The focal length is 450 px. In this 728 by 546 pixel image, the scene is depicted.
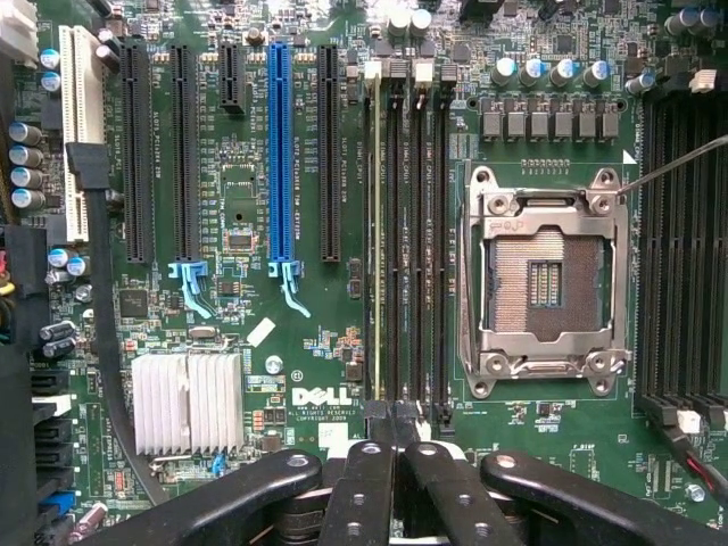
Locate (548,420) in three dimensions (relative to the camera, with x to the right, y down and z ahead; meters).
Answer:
(0.086, 0.065, 0.206)

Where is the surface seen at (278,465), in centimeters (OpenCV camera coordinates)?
(-1.9, 4.1, 9.8)

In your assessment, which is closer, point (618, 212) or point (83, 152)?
point (83, 152)

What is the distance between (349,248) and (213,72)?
0.318 feet

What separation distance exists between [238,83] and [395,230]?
90mm

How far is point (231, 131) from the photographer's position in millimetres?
195

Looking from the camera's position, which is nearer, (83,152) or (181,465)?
(83,152)

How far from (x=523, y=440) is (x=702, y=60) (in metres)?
0.187

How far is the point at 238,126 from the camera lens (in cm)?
19.5

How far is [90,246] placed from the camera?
180mm

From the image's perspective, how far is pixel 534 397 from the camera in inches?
8.06

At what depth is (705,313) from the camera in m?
0.203

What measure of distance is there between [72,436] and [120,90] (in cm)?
15.5

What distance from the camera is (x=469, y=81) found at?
196 mm

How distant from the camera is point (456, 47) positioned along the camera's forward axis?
194 millimetres

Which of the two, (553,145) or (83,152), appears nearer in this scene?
(83,152)

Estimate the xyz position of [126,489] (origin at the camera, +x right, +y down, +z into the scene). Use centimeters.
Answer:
(-10.8, 9.6, 20.2)

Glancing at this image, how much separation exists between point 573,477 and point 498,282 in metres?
0.112

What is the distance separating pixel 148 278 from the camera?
19.7 centimetres

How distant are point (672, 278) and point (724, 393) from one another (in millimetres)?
60

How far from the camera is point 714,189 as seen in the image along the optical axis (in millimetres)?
201
